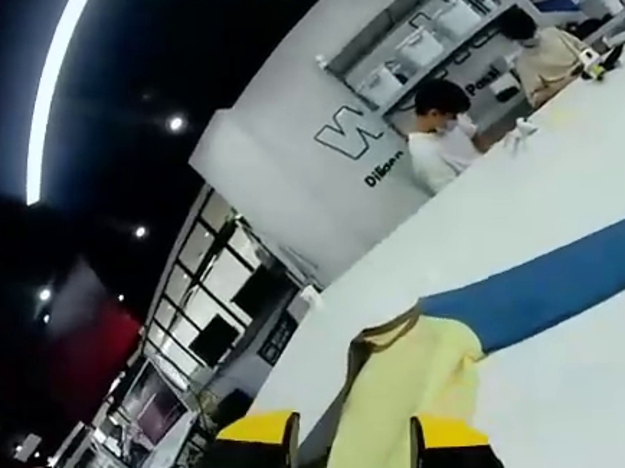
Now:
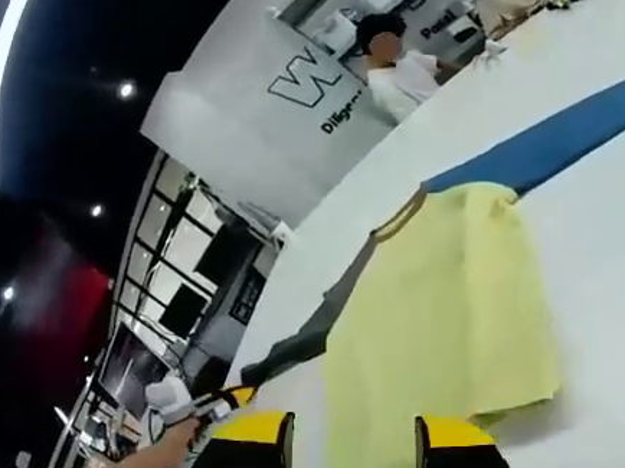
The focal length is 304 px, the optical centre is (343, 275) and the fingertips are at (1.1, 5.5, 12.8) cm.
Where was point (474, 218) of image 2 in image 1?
[440, 366]
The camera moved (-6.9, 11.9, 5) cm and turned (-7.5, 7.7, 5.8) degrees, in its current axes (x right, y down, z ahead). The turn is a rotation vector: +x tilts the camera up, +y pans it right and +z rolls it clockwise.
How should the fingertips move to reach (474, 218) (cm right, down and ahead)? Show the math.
In image 1: (440, 366)
Lens distortion: too large to triangulate
Depth ≈ 30.4 cm
Right of the camera ≈ 14.2 cm
Down from the camera ≈ -6.2 cm
From the fingertips = (right, down, depth) - fingertips = (14.2, -6.2, 30.4) - (1.1, 5.5, 12.8) = (13.1, -11.7, 17.6) cm
Between the fingers? no
